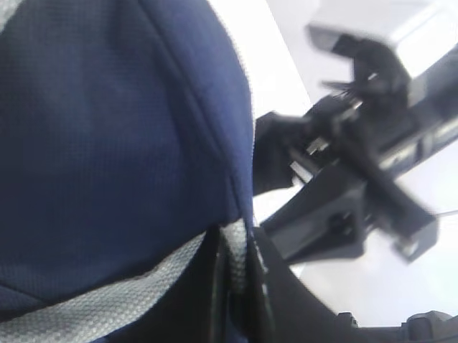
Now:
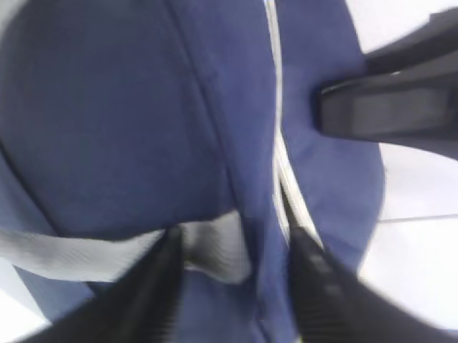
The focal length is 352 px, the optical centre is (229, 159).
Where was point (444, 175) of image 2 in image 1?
[423, 178]
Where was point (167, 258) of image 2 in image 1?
on the gripper
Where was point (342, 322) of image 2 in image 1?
on the gripper
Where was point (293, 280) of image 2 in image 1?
on the gripper
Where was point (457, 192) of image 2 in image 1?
[436, 193]
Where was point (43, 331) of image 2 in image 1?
on the gripper
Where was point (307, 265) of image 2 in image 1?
on the gripper
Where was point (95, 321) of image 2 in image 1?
on the gripper
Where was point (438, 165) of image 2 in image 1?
[418, 170]
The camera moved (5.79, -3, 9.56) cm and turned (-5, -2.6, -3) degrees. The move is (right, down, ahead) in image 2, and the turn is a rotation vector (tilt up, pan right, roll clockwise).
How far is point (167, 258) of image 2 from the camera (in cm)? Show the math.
Same point in image 1: it moves with the camera, so can't triangulate
Depth by eye ≈ 9.3 cm
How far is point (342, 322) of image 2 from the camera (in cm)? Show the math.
Same point in image 1: it moves with the camera, so can't triangulate
Depth by eye ≈ 6.8 cm
